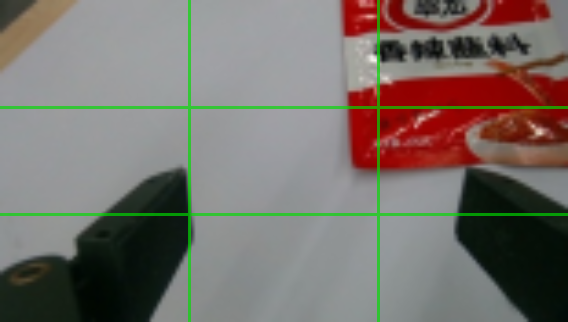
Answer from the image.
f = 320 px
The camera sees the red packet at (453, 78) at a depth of 21.8 centimeters.
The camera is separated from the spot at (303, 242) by 20.6 centimeters.
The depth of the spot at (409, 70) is 23.0 centimeters.
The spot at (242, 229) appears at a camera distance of 21.6 centimeters.
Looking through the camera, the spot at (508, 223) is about 7.5 centimeters away.
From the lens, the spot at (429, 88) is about 21.7 centimeters away.
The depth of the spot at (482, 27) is 24.5 centimeters.
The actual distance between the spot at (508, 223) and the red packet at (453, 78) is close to 17.2 centimeters.
